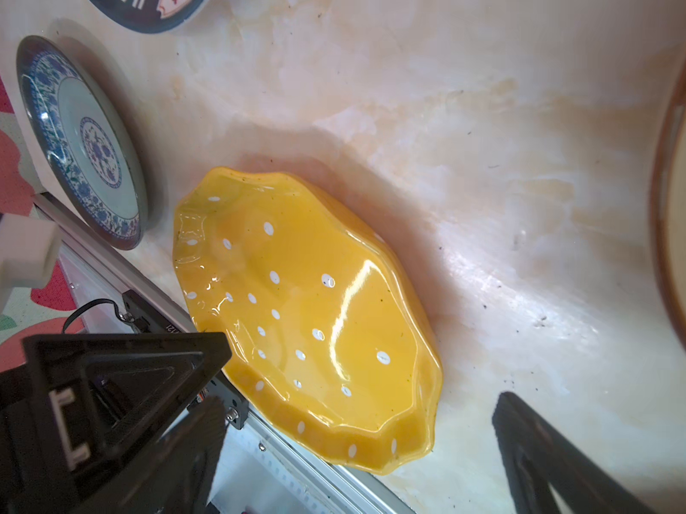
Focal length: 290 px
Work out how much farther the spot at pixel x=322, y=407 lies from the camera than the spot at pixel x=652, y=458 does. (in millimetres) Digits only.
98

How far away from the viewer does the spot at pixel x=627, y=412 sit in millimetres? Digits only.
111

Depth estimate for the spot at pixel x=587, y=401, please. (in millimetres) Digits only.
118

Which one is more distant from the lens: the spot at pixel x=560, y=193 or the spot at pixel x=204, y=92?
spot at pixel x=204, y=92

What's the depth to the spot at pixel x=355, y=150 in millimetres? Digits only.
128

